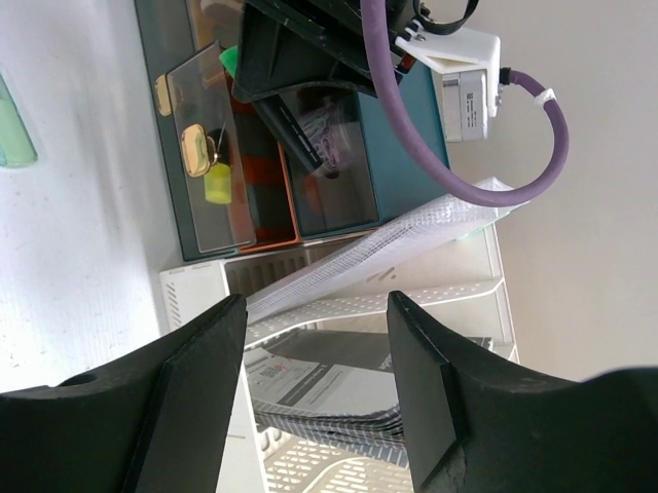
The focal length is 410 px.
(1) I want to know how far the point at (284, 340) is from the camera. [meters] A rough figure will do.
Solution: 0.52 m or so.
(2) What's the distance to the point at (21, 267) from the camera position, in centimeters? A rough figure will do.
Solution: I'd say 30 cm.
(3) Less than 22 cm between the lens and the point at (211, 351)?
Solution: Yes.
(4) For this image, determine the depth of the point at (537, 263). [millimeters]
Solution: Somewhere near 520 mm.
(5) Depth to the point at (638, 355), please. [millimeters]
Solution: About 468 mm from the camera.
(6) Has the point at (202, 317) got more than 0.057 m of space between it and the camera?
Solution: Yes.
